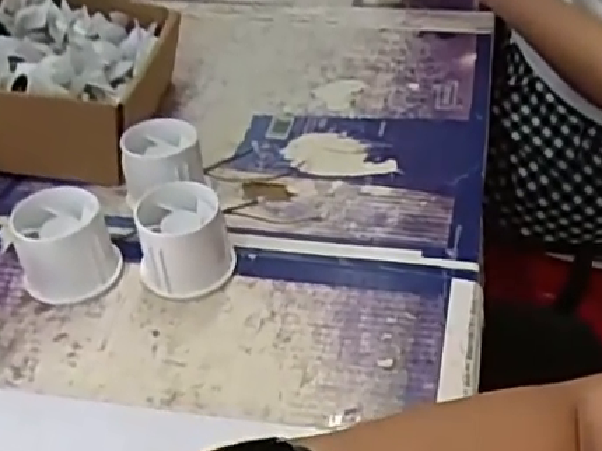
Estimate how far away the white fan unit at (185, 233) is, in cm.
48.0
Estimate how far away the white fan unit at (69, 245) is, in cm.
47.6
